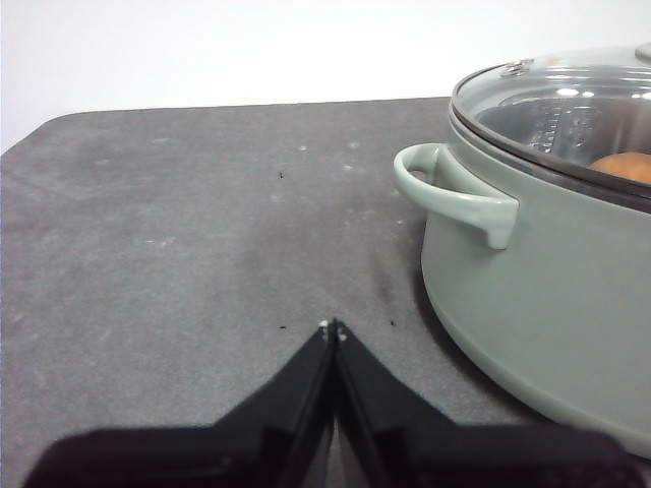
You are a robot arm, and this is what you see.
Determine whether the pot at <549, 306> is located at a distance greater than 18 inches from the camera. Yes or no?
No
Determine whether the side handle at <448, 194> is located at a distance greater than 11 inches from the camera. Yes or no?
No
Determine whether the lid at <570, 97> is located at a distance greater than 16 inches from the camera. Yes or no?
No
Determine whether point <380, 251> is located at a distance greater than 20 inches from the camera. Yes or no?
No
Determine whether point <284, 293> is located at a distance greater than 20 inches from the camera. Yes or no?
No
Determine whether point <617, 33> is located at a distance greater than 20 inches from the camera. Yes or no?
Yes
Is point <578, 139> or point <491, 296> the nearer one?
Point <491, 296>
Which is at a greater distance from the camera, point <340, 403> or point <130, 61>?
Point <130, 61>
